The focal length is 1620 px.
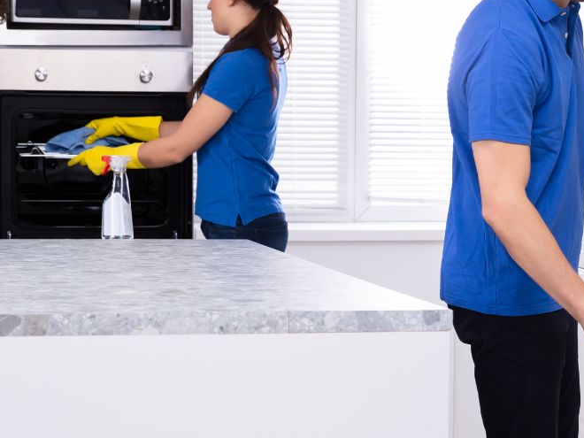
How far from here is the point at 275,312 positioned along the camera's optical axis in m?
2.26

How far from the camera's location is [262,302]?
235 cm

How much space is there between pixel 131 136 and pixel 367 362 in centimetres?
193

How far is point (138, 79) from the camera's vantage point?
4.26 meters

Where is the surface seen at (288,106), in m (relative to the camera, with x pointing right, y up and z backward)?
(-0.01, 0.36, -5.25)

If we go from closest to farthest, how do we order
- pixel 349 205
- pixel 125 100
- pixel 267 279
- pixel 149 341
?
pixel 149 341 < pixel 267 279 < pixel 125 100 < pixel 349 205

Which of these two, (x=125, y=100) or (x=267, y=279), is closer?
(x=267, y=279)

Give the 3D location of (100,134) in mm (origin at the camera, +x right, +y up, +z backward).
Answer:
(-484, 212, -4130)

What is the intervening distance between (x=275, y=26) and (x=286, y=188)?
1.40 metres

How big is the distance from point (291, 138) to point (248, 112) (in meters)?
1.31

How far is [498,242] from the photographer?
2.59 metres

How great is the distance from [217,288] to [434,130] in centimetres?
290

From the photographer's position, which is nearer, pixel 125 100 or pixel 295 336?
pixel 295 336

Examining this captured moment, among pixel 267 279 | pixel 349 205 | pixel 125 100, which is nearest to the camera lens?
pixel 267 279

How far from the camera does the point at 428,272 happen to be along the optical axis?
16.9 feet

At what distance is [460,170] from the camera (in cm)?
267

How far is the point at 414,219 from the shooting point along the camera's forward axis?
5.31 meters

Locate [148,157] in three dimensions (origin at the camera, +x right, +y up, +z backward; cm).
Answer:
(-35, 15, -393)

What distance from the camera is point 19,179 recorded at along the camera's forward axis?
4.25 meters

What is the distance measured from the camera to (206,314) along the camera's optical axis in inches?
88.3

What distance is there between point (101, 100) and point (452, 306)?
185 cm

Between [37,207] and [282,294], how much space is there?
6.30ft

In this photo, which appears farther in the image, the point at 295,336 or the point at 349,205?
the point at 349,205
